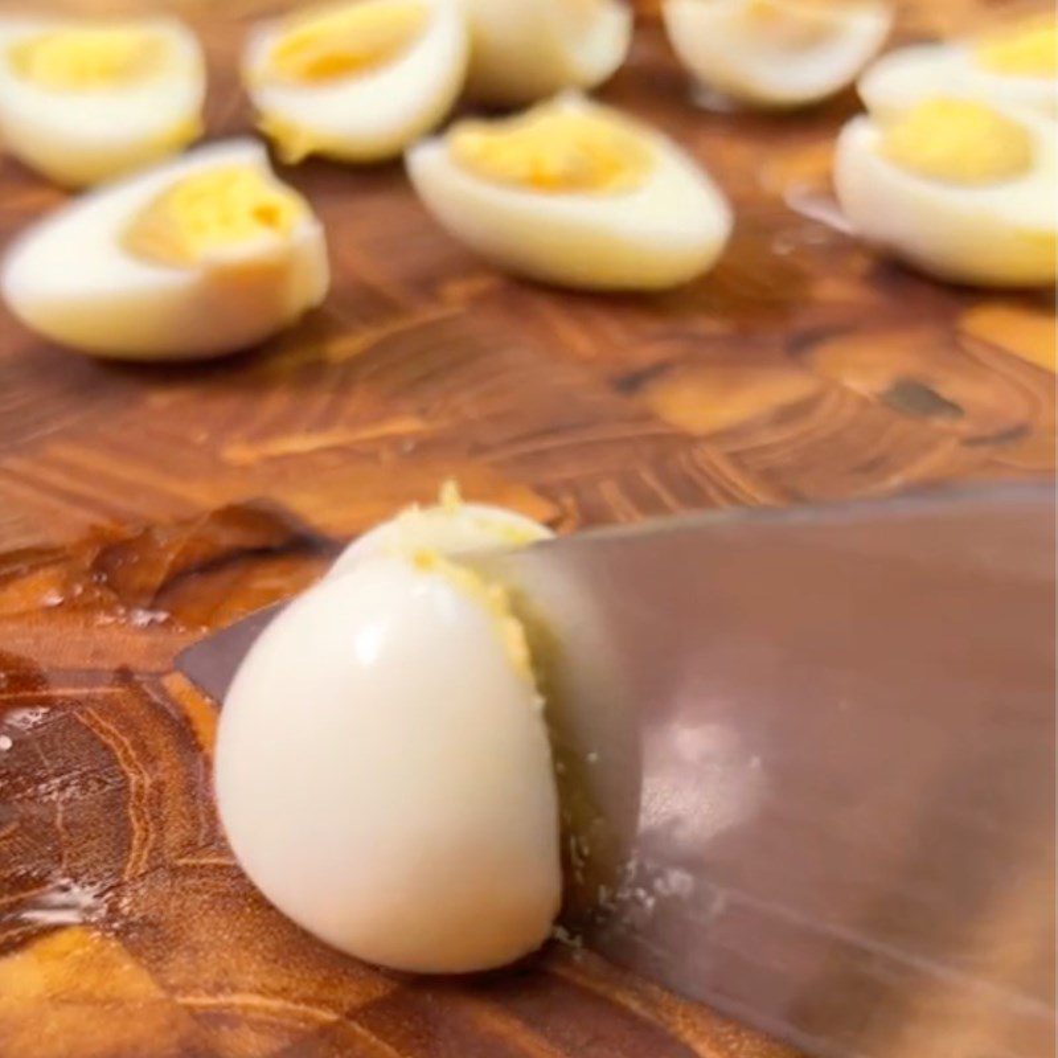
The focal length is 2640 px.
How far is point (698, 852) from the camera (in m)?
0.264
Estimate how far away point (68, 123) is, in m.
0.411
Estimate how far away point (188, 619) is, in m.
0.315
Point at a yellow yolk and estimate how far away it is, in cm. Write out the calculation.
Location: (554, 152)
Endpoints: (448, 144), (650, 158)
Size in pixels = sqrt((650 - 448)^2 + (158 - 144)^2) = 202 px
True size ≈ 3.0 cm
Distance = focal length * true size / size in pixels = 2640 * 3.0 / 202 = 39.2 cm
